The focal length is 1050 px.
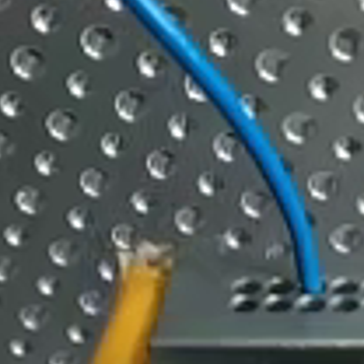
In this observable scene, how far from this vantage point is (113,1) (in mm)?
268

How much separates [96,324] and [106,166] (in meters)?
0.06

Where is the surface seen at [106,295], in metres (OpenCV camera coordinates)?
(-0.022, 0.034, 0.324)

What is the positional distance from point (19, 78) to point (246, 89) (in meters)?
0.06

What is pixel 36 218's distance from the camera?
310 mm

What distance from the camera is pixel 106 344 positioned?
120 millimetres

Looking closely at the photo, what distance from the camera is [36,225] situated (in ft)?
1.02

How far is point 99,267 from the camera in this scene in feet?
1.04

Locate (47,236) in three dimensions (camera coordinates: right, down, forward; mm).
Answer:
(-38, 16, 314)

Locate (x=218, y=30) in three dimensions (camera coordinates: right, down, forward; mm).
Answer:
(9, -38, 266)

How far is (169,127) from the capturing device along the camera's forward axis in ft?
0.94

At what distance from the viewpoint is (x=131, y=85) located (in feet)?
0.92

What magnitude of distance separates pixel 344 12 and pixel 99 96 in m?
0.07

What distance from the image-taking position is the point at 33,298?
0.33 metres

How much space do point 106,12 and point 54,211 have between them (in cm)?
6.7

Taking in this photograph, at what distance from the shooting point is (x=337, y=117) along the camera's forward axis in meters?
0.28
